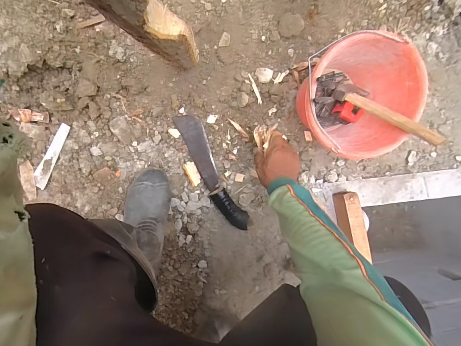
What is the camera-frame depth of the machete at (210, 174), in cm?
66.0
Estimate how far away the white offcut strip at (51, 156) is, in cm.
62.2
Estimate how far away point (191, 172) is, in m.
0.669
